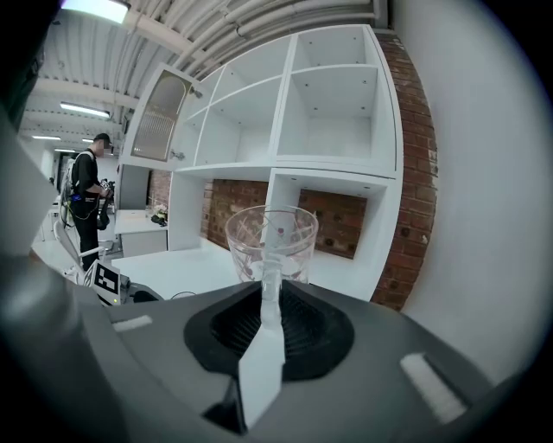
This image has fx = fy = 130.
Checking: how far is point column 183, row 112 from my camera right now? Answer in a sentence.
Answer: The distance between the lens and point column 183, row 112 is 58.0 centimeters.
Checking: how far is point column 267, row 295 from my camera right now? Answer in a sentence.
Answer: The distance between the lens and point column 267, row 295 is 10.0 centimeters.
Checking: how far is point column 314, row 131 from my camera right now? Answer in a sentence.
Answer: The distance between the lens and point column 314, row 131 is 49.5 centimeters.
